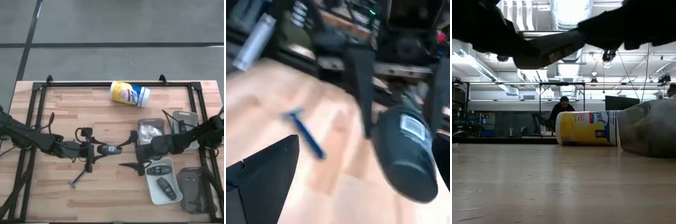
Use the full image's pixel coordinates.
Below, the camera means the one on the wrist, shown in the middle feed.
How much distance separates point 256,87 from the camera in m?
0.43

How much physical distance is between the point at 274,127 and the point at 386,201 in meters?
0.22

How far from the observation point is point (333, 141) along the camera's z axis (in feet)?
1.22

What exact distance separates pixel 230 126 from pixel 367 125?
0.25 metres

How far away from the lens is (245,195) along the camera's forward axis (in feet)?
0.21

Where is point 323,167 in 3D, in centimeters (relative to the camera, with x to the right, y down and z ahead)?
(-2.2, 8.5, 31.3)

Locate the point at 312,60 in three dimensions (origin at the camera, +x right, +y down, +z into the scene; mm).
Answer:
(-76, -155, 609)

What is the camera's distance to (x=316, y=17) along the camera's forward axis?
48.7 centimetres

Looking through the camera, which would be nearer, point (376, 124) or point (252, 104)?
point (376, 124)

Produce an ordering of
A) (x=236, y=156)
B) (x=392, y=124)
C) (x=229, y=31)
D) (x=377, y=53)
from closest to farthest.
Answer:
(x=392, y=124) → (x=377, y=53) → (x=236, y=156) → (x=229, y=31)

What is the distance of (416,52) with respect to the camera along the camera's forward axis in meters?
0.19

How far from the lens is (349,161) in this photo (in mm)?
340

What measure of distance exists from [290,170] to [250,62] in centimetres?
45.7

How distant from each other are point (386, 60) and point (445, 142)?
128mm

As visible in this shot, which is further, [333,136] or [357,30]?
[357,30]

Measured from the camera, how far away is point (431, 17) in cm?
17.5

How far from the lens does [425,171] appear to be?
0.10m
